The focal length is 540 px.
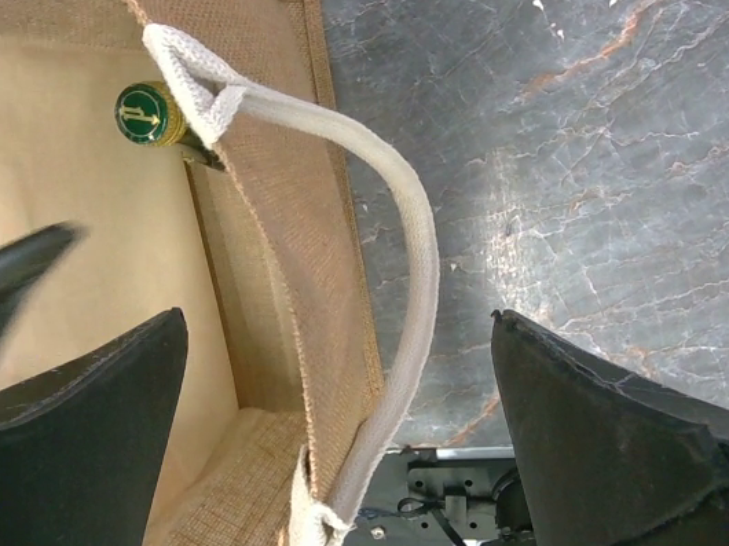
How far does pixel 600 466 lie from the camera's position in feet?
0.292

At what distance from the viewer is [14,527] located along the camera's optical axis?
0.071 m

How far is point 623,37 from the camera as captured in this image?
0.350m

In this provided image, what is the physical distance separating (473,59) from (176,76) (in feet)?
0.882

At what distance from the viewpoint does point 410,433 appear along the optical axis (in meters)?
0.443

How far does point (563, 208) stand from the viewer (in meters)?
0.382

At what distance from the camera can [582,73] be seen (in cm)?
35.9

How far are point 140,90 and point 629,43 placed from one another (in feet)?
1.000

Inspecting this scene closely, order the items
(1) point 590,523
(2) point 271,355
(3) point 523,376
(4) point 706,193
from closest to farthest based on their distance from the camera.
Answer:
1. (1) point 590,523
2. (3) point 523,376
3. (4) point 706,193
4. (2) point 271,355

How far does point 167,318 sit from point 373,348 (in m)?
0.304

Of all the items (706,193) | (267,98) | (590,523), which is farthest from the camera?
(706,193)

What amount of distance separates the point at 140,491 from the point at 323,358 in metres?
0.084

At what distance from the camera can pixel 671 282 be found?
383mm

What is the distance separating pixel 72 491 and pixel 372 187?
0.333 metres

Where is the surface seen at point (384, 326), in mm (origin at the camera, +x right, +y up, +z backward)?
(15, -42, -425)

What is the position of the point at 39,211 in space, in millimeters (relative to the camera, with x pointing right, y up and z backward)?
(-193, 37, -308)

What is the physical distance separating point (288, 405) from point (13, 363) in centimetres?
21.4

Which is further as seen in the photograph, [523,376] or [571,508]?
[523,376]

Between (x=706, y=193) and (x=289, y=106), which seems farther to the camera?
(x=706, y=193)

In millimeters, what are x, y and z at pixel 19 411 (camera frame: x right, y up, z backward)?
(-52, -21, -78)

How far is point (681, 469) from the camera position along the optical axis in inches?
2.68

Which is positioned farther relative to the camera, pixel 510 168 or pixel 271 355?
pixel 271 355

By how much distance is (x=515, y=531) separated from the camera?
0.383 m
